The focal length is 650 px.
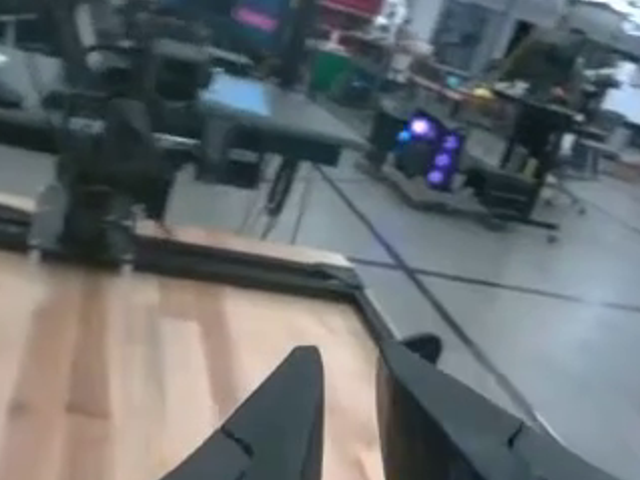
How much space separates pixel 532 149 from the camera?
5259 millimetres

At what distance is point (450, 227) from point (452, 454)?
4.91m

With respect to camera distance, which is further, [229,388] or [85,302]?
[85,302]

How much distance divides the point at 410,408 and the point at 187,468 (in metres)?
0.03

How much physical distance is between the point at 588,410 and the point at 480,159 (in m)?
2.70

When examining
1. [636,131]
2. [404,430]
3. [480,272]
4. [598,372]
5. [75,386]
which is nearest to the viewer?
[404,430]

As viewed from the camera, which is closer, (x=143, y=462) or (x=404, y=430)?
(x=404, y=430)

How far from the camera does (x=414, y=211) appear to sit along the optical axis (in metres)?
5.02

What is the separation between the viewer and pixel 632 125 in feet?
19.31

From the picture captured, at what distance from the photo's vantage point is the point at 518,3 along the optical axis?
557.9cm

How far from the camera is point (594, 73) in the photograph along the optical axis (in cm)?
556.4

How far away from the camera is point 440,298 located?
11.606 ft

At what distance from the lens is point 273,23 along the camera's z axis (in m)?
1.00

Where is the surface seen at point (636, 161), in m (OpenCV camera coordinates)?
(2.851, -0.702, 6.033)

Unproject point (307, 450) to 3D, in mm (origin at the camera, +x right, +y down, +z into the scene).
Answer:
(-1, 23, 71)

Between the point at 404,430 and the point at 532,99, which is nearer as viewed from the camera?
the point at 404,430

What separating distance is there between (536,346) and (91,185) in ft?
9.81

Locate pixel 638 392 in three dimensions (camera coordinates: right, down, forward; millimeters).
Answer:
(1521, 731, 3167)

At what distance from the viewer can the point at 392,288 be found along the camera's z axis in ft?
11.44

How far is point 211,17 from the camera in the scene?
1.19m

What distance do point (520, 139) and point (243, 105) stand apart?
436.5 centimetres

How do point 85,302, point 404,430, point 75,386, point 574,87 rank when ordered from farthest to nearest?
point 574,87 → point 85,302 → point 75,386 → point 404,430

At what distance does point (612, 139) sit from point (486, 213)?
1611mm
